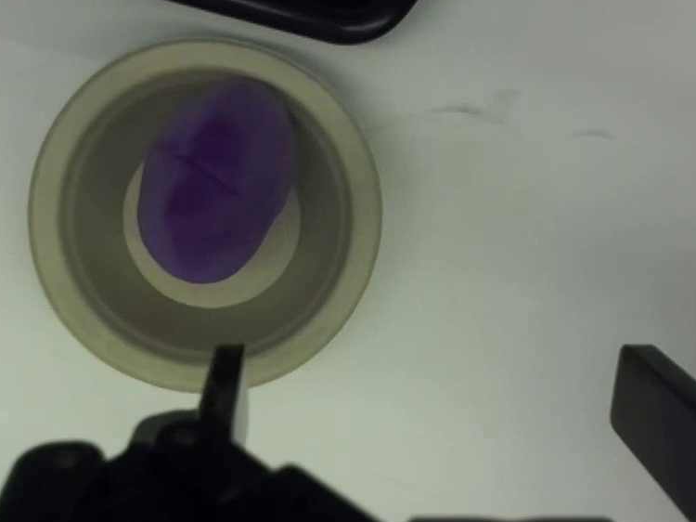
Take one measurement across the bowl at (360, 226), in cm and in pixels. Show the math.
True span ≈ 15.7 cm
Edges: (28, 229), (381, 200)
Apparent span = √((381 − 28)² + (229 − 200)²) = 354 px
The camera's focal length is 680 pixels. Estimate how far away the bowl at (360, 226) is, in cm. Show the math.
Depth = focal length × true span / apparent span = 680 × 15.7 / 354 = 30.2 cm
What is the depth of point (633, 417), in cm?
15.1
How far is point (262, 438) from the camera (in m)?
0.35
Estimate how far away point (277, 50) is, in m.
0.34
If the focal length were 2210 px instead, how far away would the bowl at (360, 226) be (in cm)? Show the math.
Depth = focal length × true span / apparent span = 2210 × 15.7 / 354 = 98.0 cm
